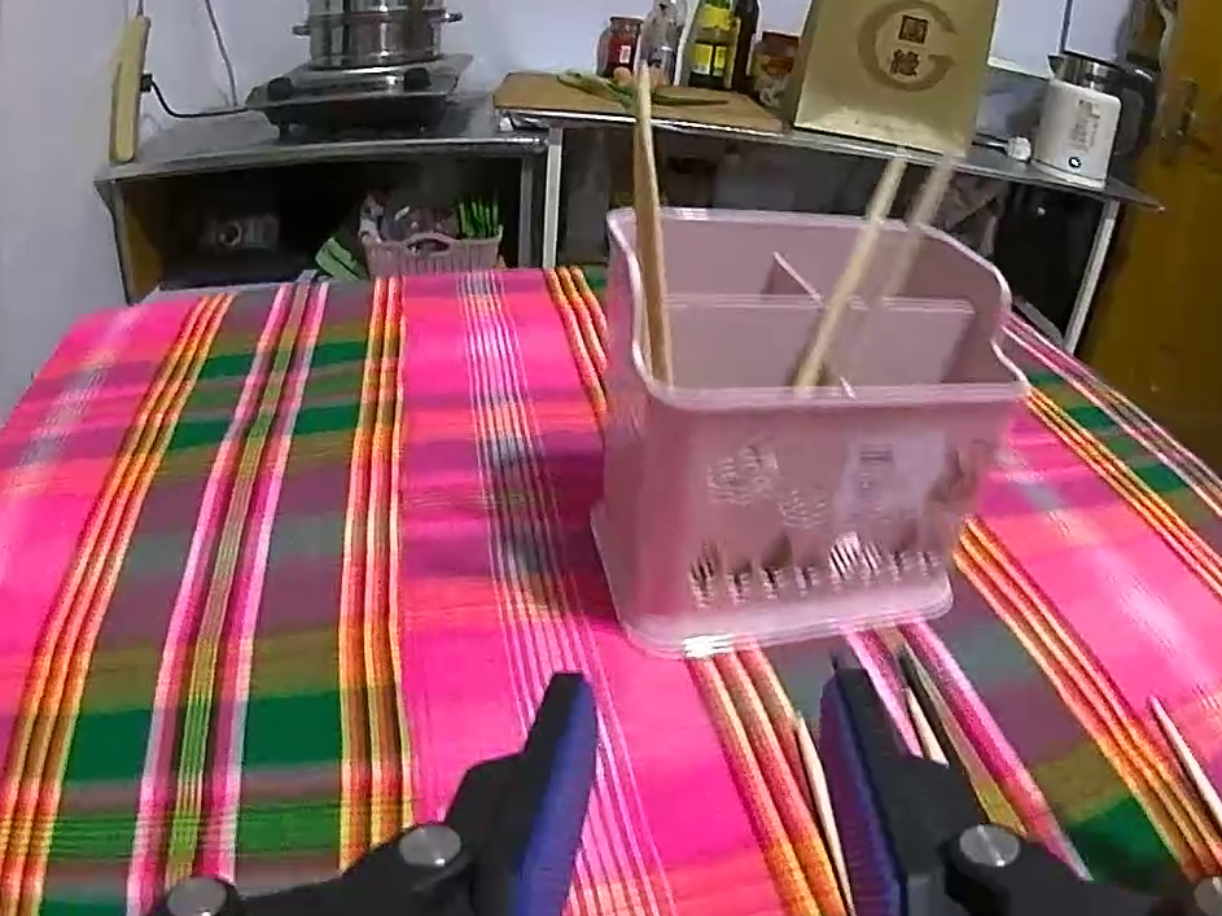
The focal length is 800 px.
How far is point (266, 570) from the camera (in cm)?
30.0
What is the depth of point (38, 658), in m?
0.235
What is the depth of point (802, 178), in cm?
152.1
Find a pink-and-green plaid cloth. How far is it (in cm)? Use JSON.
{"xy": [265, 566], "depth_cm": 30.2}
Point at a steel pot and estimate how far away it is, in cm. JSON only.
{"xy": [373, 11], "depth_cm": 101.8}
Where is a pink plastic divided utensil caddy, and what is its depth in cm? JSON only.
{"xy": [754, 507], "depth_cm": 27.3}
